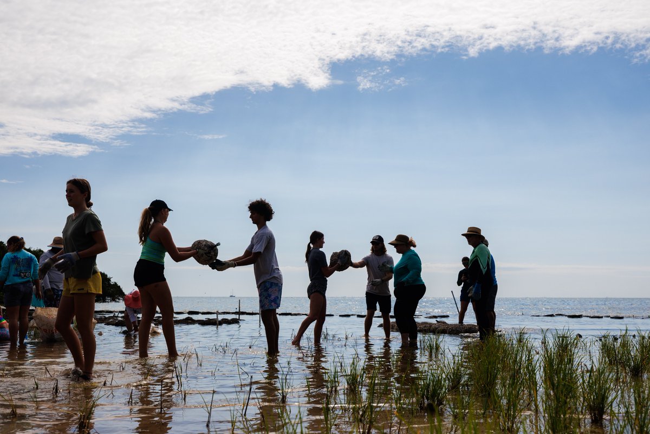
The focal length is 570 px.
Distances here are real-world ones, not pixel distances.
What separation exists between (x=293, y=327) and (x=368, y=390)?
51.5 feet

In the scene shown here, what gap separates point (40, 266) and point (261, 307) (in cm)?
278

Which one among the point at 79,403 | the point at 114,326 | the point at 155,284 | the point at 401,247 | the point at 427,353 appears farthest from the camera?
the point at 114,326

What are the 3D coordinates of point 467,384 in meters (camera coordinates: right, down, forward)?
(1.19, 1.41, 4.75)

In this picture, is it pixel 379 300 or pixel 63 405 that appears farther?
pixel 379 300

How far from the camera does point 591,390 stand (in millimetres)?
3736

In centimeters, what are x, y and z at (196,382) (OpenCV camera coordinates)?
(-129, 165, 566)

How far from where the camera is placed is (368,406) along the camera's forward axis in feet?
11.5

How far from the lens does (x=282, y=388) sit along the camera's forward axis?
4285 millimetres

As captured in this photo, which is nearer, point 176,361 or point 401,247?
point 176,361

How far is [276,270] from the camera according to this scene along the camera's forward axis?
7570 millimetres

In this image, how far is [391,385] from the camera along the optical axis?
5.13 meters

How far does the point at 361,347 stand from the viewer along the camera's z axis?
392 inches

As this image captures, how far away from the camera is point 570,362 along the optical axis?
453 cm

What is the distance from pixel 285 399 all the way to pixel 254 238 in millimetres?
3386

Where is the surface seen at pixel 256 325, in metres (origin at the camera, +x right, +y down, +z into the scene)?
(-2.45, 3.88, 20.19)

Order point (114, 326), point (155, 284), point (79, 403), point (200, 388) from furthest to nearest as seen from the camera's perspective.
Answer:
point (114, 326) → point (155, 284) → point (200, 388) → point (79, 403)

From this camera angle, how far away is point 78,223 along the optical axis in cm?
541

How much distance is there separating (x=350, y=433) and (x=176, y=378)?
3122 mm

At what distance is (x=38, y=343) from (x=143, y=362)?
188 inches

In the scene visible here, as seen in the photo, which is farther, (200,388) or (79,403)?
(200,388)

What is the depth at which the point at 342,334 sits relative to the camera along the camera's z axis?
46.6ft

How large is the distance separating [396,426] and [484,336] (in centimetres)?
504
